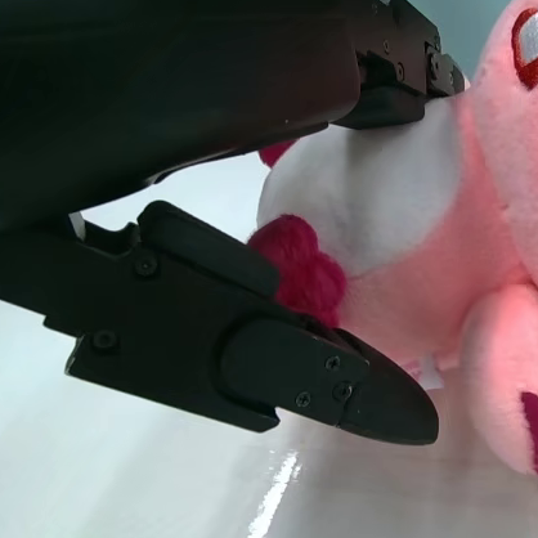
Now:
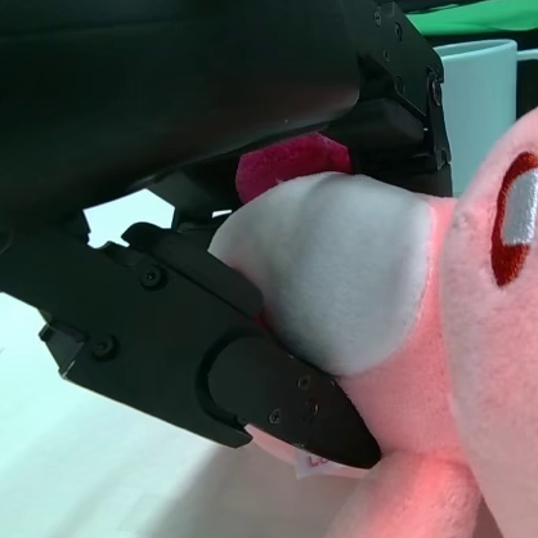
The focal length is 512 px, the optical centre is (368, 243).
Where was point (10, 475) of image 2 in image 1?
[139, 445]
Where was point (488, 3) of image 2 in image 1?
out of view
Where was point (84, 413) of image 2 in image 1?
hidden
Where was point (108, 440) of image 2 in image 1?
hidden
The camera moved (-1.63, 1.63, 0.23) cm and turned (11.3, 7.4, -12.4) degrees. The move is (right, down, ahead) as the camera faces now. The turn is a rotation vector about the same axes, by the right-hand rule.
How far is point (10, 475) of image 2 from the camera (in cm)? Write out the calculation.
Same point in image 1: (139, 445)
Lens distortion: small
Corrected for the turn = (139, 445) rotated by (-11.3, -7.4, 12.4) degrees = (-33, 520)
Shift in y = 520 − 475 = 45 px
Pixels from centre = 520 − 243 = 277 px
Depth = (focal length × move down − pixels from centre × move ahead) ÷ shift = (512 × 1.63 − 277 × 0.23) ÷ 45 = (834.56 − 63.71) ÷ 45 = 770.85 ÷ 45 = 17.1 cm
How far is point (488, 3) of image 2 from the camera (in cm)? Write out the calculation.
Same point in image 1: out of view, so can't triangulate
Depth ≈ 82.6 cm
